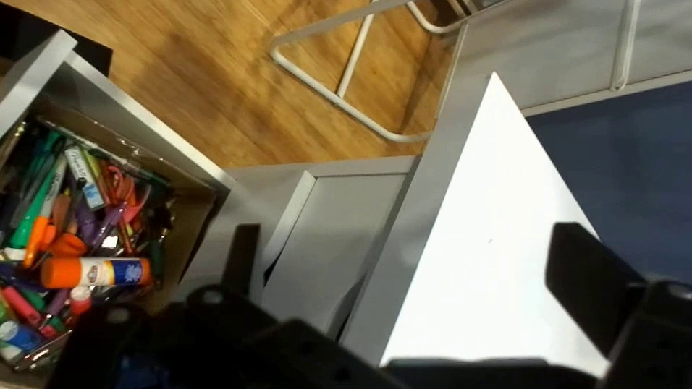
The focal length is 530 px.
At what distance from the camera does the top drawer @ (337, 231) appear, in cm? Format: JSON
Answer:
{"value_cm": 42.0}
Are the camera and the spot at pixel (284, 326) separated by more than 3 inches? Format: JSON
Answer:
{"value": true}
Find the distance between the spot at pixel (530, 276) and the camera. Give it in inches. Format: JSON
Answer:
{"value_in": 17.2}
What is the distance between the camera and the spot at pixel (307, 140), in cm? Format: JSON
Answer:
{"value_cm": 123.7}
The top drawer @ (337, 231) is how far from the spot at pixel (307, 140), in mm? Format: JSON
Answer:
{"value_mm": 837}
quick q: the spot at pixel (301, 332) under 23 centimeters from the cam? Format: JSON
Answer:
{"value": true}
